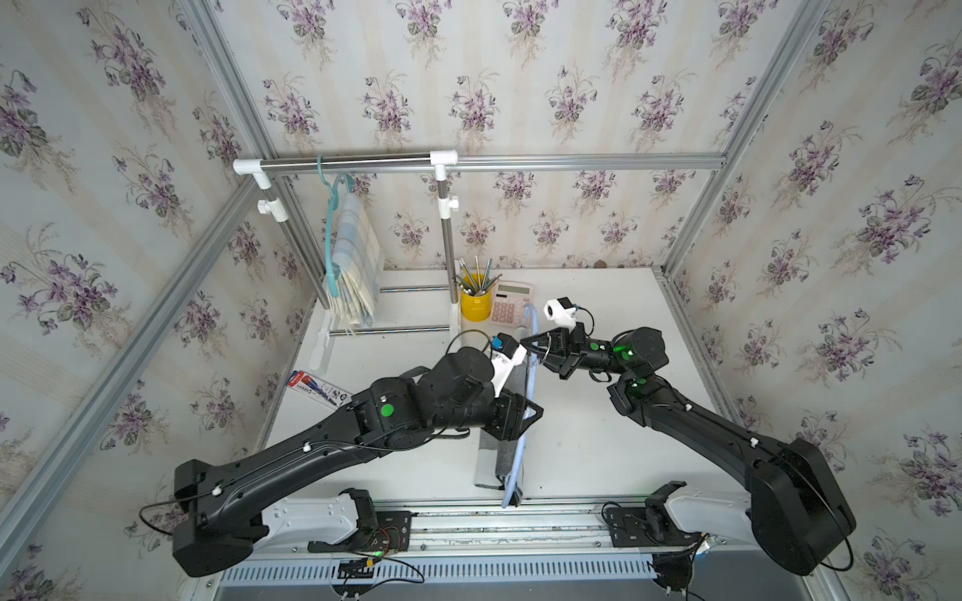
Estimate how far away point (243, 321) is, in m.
0.883
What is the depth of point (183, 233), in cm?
71.1
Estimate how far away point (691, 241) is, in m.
1.159
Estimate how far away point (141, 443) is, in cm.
61.4
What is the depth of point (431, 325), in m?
1.056
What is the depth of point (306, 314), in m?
1.163
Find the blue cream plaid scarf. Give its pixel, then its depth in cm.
(358, 265), 84.9 cm
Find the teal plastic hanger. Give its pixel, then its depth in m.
(334, 270), 0.775 m
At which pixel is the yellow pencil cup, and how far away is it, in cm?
(473, 308), 103.5 cm
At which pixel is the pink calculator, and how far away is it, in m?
(508, 298), 1.125 m
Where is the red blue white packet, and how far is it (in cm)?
(305, 383), 94.7 cm
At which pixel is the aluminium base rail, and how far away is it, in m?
(510, 540), 0.736 m
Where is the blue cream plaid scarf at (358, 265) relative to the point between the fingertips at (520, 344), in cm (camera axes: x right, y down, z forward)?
-35.5, -16.1, 21.0
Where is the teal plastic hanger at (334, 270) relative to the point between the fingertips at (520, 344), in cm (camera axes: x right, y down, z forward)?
-38.0, -14.3, 13.6
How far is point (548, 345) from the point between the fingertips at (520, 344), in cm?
6.3
